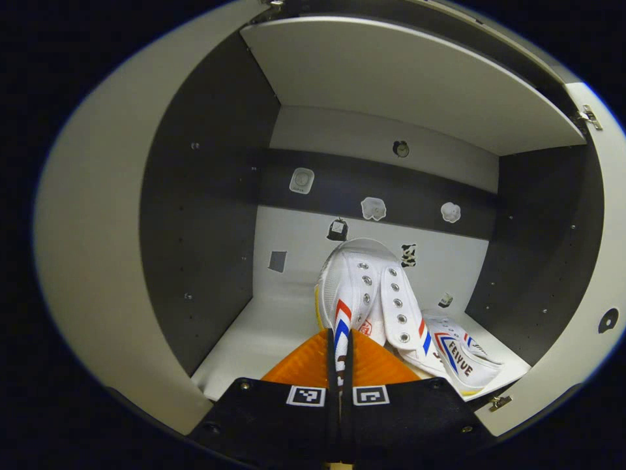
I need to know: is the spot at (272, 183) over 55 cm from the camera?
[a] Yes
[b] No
[b] No
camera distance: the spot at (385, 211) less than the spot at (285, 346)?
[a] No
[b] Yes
[a] No
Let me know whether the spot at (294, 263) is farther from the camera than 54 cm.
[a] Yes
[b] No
[b] No
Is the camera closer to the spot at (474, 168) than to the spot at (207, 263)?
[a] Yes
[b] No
[b] No
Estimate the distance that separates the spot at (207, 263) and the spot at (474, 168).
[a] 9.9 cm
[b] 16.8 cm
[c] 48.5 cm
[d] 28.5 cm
[c] 48.5 cm
